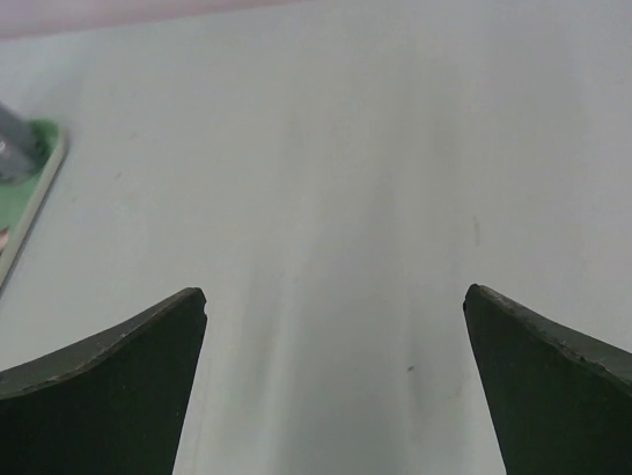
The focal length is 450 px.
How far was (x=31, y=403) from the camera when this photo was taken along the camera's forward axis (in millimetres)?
68

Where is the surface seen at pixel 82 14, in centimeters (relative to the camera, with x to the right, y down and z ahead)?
(-30.1, -28.8, 59.8)

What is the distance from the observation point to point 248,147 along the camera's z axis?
0.424 m

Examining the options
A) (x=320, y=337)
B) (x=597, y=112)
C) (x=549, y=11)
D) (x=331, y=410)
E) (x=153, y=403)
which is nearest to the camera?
(x=153, y=403)

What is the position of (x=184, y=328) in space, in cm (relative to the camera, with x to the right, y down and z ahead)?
(-3.8, 2.6, 13.2)

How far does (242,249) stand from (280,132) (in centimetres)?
12.4

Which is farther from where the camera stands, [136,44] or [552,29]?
[136,44]

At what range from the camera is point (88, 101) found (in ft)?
1.714

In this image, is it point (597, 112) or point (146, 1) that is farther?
point (146, 1)

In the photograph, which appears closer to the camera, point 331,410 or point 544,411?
point 544,411

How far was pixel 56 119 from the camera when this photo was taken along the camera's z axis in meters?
0.519

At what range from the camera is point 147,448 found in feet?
0.349

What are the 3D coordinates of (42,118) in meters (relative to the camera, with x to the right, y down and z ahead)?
(-0.311, -0.135, 0.527)

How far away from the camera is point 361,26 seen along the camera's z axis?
478mm

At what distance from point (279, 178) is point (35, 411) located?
0.336 m

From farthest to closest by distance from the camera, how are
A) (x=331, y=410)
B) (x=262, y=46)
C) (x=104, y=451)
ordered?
1. (x=262, y=46)
2. (x=331, y=410)
3. (x=104, y=451)

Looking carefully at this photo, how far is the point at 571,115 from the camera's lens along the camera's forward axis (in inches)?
14.11

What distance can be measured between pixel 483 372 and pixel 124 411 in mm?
97

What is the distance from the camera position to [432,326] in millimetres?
299

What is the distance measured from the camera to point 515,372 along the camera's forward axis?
0.106 metres

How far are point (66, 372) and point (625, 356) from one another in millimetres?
106

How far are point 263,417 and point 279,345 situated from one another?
0.048m

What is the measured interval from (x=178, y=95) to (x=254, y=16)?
0.136 meters
